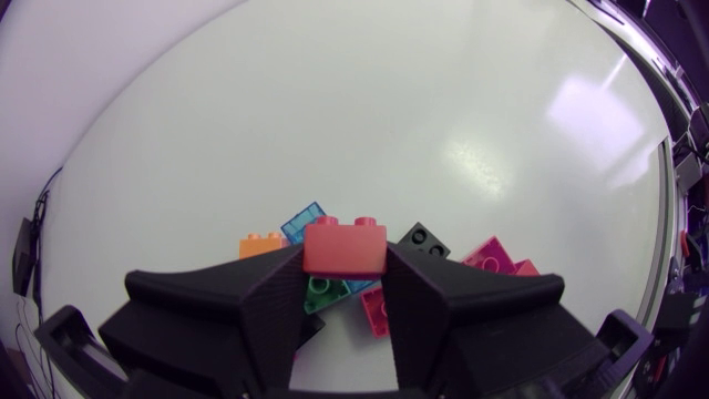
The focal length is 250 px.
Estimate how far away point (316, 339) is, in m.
0.153
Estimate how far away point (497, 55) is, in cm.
26.1
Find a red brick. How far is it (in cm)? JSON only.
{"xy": [346, 246], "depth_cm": 9.2}
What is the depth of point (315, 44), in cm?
29.9
